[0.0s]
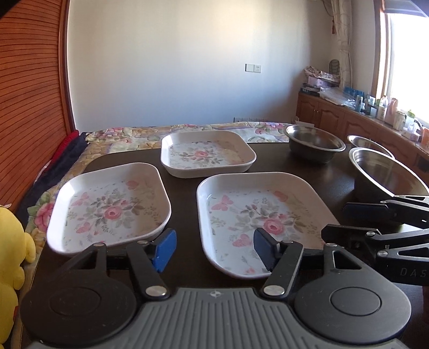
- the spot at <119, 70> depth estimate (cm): 151.1
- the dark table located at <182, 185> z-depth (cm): 26.5
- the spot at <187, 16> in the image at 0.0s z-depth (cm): 134.8
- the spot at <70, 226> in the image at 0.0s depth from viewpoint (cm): 18.3
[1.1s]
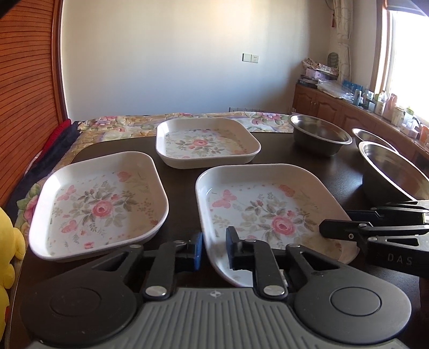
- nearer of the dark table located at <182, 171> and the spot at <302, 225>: spot at <302, 225>
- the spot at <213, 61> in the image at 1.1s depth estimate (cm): 164.4
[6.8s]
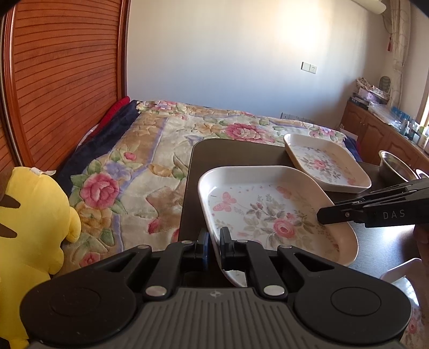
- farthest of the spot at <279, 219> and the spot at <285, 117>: spot at <285, 117>
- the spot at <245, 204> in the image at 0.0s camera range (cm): 23.6
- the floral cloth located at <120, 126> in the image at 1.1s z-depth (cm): 100.9
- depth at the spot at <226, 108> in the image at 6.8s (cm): 188.1
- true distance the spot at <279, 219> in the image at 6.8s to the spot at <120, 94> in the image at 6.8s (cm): 103.1
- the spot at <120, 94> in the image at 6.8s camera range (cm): 88.4
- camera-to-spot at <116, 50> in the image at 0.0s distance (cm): 138.4
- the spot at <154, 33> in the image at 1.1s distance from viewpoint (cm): 135.4
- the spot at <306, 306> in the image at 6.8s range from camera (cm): 4.9
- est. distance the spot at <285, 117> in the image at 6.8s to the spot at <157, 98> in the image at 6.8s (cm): 133.2
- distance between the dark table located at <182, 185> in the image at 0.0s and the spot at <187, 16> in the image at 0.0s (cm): 194.0
